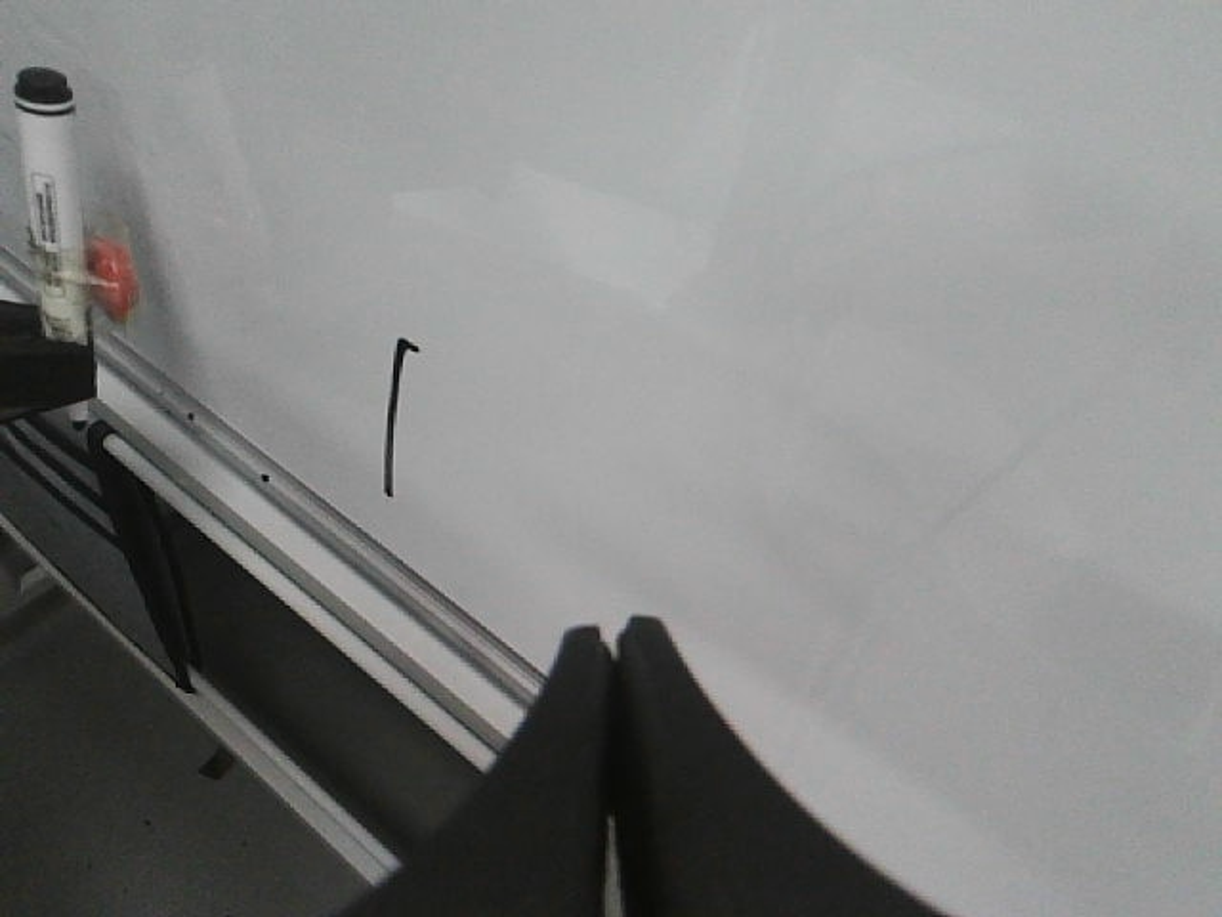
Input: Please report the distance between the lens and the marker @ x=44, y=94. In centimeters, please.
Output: 27.3 cm.
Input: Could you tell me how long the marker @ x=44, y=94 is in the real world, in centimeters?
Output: 9.1 cm.
